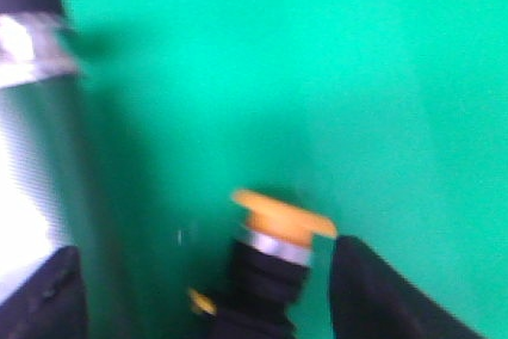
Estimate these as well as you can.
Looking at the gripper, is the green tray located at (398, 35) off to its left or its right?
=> right
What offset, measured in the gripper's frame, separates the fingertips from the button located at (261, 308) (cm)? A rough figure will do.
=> 2 to the right; 6 down; 7 forward
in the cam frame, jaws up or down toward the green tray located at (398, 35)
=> up
